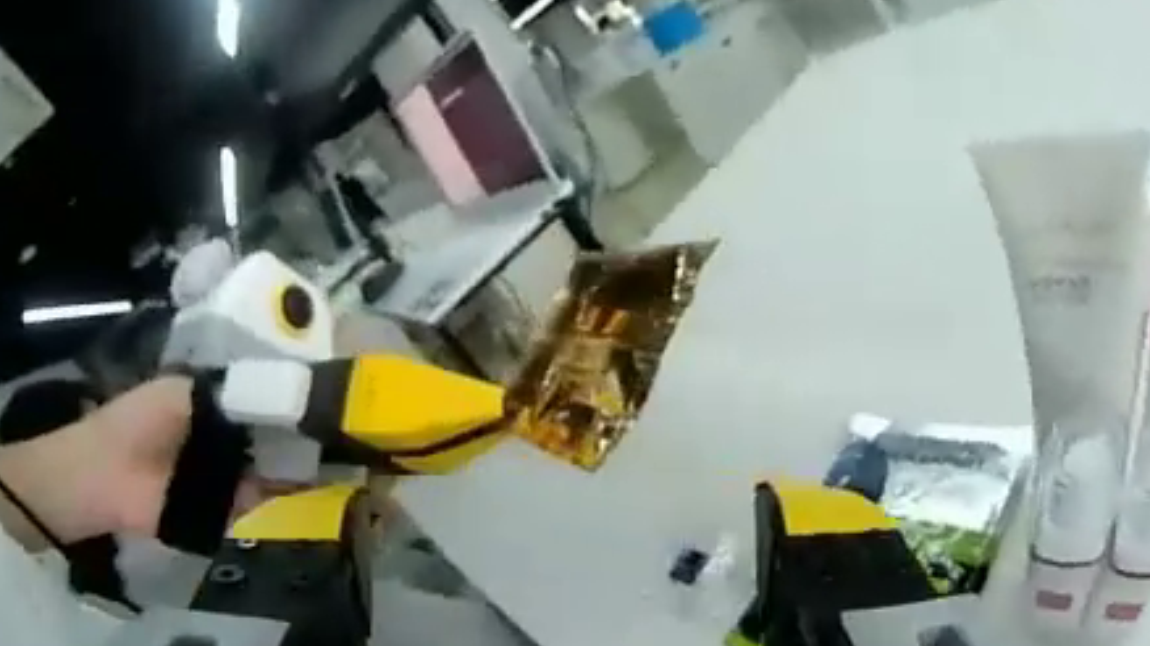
I need the length of the gold sachet at (578, 389). Tell me briefly.

Best guess, 5.9cm.

